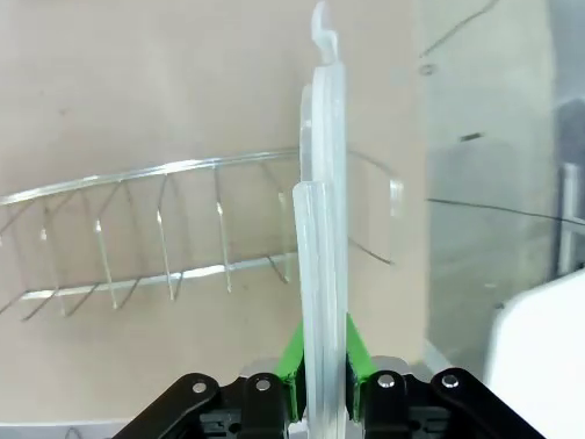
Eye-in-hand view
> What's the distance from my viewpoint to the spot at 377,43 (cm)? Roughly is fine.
33 cm.
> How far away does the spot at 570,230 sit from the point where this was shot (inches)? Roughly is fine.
About 60 in.
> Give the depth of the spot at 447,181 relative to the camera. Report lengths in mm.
1371 mm or so.
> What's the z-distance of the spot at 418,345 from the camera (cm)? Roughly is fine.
42 cm, roughly.
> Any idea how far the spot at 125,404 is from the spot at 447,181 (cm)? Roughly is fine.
I get 126 cm.
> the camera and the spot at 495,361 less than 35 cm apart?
No.
